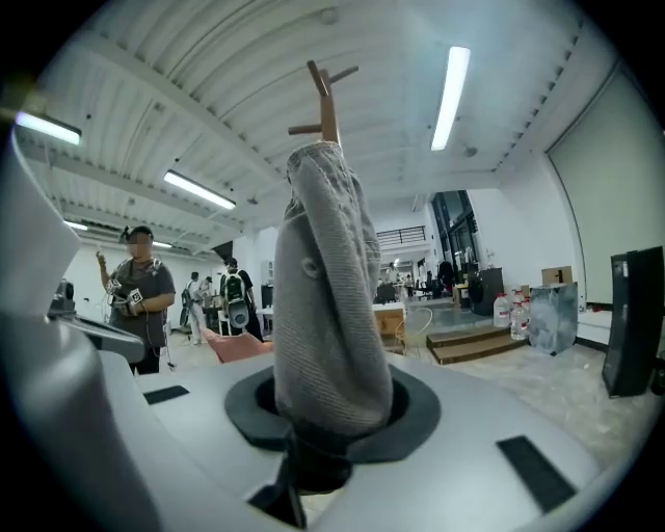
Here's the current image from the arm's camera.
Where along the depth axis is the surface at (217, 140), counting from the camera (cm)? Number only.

145.9

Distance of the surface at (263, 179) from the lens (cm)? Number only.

244.7

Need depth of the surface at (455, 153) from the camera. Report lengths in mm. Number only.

1962

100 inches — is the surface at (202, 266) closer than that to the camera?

no

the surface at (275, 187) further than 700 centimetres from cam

no

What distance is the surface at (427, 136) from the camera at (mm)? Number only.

1717

